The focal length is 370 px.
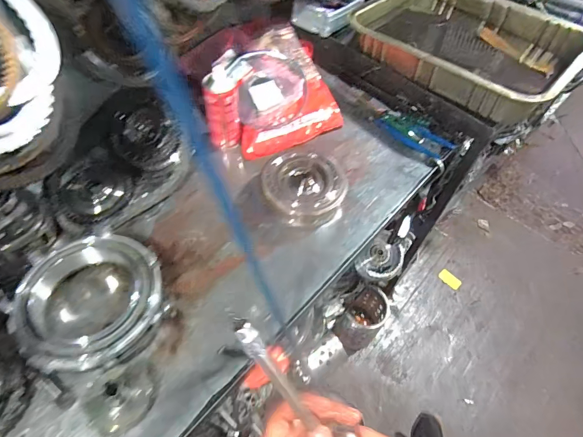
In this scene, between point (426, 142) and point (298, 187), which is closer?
point (298, 187)

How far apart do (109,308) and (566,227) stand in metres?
1.898

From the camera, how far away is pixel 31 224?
68.8 cm

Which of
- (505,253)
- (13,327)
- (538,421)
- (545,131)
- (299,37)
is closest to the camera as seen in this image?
(13,327)

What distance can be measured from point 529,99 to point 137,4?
75.6cm

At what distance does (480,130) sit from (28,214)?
92.9cm

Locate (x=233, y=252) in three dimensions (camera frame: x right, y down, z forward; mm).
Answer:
(-116, 67, 733)

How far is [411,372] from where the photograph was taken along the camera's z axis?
4.555 ft

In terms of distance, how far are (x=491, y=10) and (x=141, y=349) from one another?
1174mm

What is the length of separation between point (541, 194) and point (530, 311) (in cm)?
64.1

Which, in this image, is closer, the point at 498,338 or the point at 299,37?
the point at 299,37

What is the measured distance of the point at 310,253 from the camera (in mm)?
734

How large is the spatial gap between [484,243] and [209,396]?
4.911ft

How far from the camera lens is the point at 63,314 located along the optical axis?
2.257ft

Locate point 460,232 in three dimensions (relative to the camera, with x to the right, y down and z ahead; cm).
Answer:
(77.9, 6.6, 171.0)

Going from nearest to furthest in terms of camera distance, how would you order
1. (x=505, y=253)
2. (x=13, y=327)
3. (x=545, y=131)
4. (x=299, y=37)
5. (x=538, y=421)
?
1. (x=13, y=327)
2. (x=299, y=37)
3. (x=538, y=421)
4. (x=505, y=253)
5. (x=545, y=131)

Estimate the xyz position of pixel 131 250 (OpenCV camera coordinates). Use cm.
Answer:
(-27.4, 5.4, 63.4)

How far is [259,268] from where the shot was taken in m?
0.719

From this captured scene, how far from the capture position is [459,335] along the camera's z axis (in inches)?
57.44

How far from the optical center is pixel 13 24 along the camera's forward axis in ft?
1.505

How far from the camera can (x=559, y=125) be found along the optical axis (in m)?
2.104

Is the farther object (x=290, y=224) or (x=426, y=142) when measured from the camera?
(x=426, y=142)

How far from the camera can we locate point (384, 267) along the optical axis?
111.2cm
